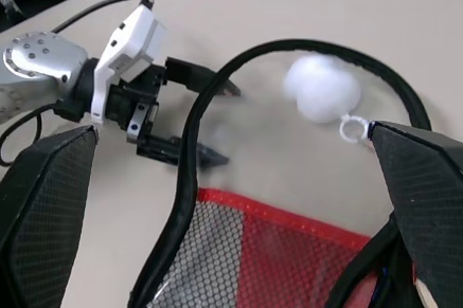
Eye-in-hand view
The fluffy white ball near column 325, row 91 has a width of 59 millimetres.
